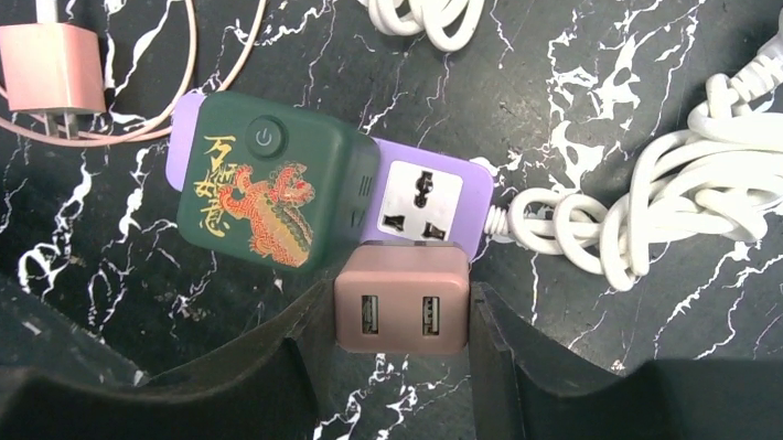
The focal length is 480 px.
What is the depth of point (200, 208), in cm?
16.8
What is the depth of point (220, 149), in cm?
16.5
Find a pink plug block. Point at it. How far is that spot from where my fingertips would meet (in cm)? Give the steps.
Where the fingertips would meet: pixel (402, 294), depth ≈ 14.9 cm
Pink plug block: pixel (51, 62), depth ≈ 24.0 cm
Forward = object depth − fingertip depth = 24.0 − 14.9 = 9.1 cm
Right of the fingertips ≈ -18.4 cm
Down from the fingertips ≈ -10.7 cm
Distance = √(forward² + right² + down²) = √(9.1² + (-18.4)² + (-10.7)²) = 23.1 cm
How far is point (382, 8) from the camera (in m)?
0.204
